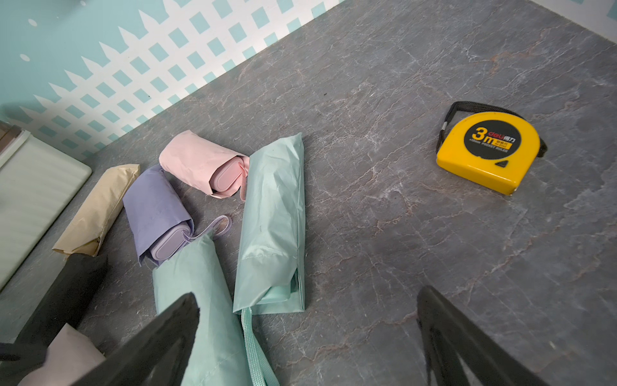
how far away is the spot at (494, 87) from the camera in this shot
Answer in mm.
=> 219 millimetres.
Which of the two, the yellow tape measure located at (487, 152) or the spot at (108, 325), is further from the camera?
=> The spot at (108, 325).
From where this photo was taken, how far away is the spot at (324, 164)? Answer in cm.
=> 26.3 centimetres.
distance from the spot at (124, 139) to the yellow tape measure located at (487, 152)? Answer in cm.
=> 75.9 centimetres.
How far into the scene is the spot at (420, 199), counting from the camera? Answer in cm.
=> 19.8 centimetres.
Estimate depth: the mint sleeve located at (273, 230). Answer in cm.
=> 19.7 centimetres.
